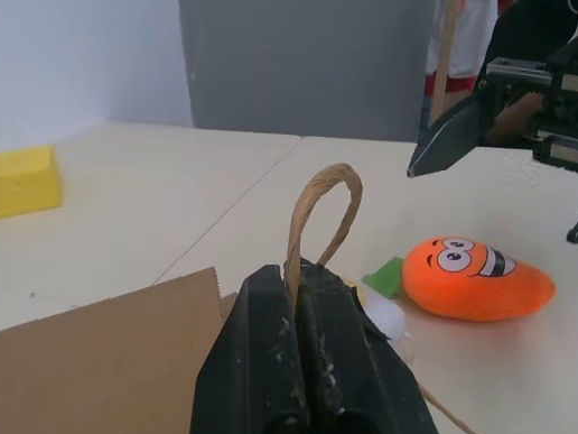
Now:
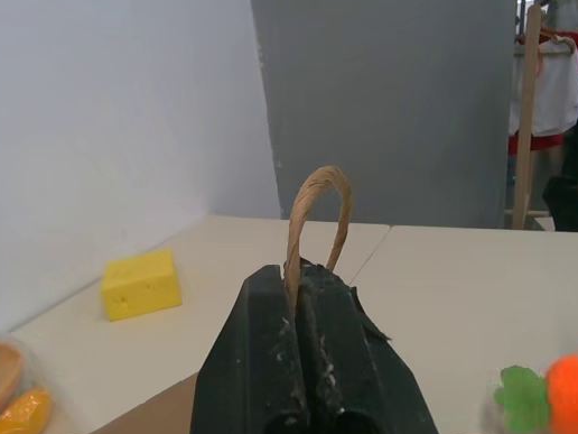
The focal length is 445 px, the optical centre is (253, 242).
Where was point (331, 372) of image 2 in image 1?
on the gripper
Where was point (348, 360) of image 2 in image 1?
on the gripper
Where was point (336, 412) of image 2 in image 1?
on the gripper
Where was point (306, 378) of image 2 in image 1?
on the gripper
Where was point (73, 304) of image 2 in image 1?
out of view
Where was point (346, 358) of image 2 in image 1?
on the gripper
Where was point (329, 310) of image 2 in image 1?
on the gripper
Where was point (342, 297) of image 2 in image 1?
on the gripper
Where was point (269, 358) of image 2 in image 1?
on the gripper
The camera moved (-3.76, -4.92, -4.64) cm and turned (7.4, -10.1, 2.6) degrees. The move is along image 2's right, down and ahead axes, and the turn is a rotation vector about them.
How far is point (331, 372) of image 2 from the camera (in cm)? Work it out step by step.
Match in image 1: it moves with the camera, so can't triangulate
Depth by eye ≈ 6.1 cm
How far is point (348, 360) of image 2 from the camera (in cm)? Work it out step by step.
Match in image 1: it moves with the camera, so can't triangulate
Depth by eye ≈ 6.3 cm
